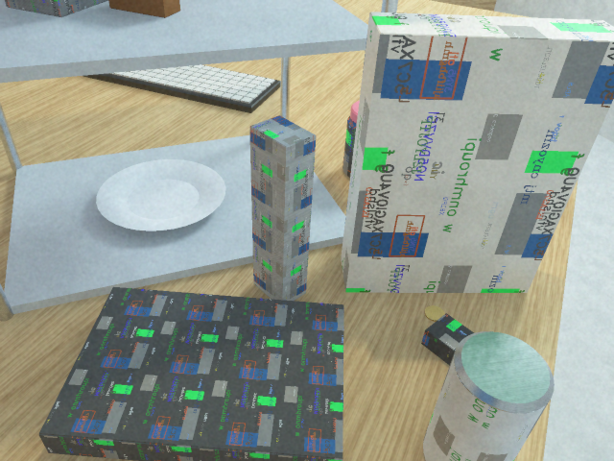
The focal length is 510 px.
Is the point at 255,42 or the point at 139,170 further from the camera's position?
the point at 139,170

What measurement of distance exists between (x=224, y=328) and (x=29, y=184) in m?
0.383

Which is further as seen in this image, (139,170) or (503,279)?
(139,170)

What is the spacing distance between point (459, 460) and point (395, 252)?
0.701 ft

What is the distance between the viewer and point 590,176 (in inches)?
101.32

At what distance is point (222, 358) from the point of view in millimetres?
453

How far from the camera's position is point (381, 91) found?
1.370 feet

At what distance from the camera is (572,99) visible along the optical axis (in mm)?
429

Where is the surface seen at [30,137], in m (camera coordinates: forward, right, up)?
(0.794, -0.430, 0.144)

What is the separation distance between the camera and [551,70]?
1.354 feet

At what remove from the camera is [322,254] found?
2.002 ft

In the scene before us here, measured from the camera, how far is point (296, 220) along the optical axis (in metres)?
0.480

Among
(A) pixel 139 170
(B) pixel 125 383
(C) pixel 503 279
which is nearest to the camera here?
(B) pixel 125 383

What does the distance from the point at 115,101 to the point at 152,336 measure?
582mm

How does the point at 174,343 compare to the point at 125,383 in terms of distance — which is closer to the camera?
the point at 125,383

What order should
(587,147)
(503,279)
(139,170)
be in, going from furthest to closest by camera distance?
(139,170), (503,279), (587,147)

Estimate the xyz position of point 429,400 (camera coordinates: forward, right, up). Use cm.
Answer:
(46.1, 11.0, -15.4)

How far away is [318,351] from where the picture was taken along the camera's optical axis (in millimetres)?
464

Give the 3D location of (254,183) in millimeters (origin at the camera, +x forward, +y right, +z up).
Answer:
(479, -49, 44)

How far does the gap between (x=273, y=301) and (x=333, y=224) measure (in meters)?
0.166

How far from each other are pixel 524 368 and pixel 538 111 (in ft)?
0.721

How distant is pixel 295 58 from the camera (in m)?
1.114

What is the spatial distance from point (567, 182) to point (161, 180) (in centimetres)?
49.0
